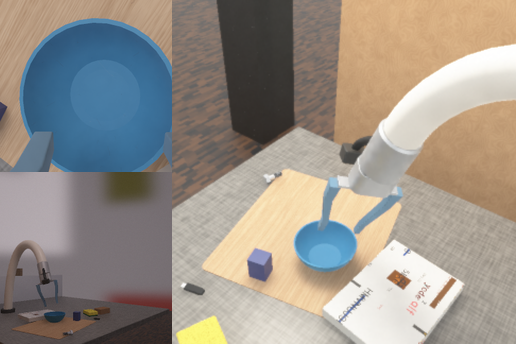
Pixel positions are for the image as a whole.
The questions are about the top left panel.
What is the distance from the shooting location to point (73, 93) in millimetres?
205

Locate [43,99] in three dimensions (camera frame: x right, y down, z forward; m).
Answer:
(-0.034, 0.011, 0.193)

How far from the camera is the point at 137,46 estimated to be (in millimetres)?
167

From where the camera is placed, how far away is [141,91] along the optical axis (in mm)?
188

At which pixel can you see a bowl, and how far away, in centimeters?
[100,98], 19.9 centimeters

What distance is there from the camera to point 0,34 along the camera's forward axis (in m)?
0.22

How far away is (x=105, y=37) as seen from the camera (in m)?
0.17

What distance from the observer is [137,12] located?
18.9 centimetres

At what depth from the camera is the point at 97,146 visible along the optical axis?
0.19 m

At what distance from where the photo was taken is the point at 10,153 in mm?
233

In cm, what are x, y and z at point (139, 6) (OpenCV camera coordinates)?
(4.3, -6.3, 18.8)
